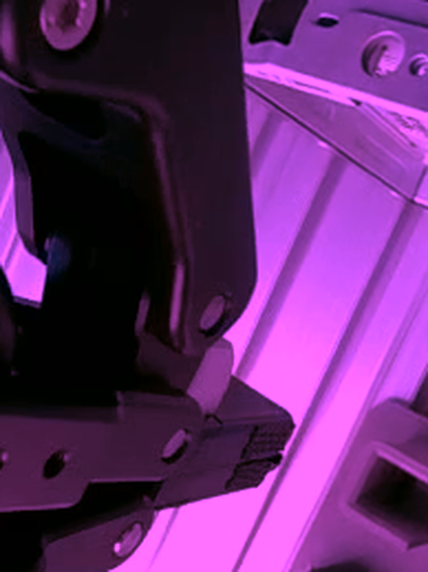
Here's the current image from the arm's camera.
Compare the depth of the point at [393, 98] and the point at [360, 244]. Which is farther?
the point at [360, 244]
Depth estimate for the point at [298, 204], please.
0.396 m
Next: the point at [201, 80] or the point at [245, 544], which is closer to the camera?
the point at [201, 80]
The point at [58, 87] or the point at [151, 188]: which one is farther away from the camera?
the point at [151, 188]
